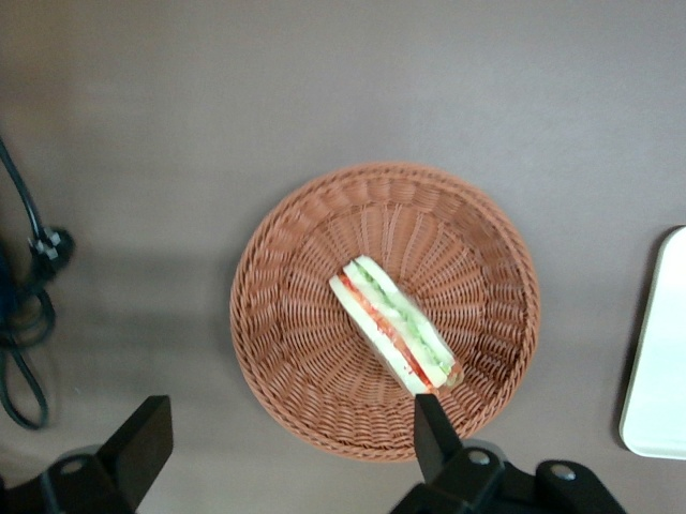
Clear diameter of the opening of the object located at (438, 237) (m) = 0.274 meters
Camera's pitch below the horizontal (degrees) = 80°
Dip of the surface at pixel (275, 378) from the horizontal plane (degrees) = 60°
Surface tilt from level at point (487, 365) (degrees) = 60°
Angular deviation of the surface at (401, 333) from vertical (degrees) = 41°
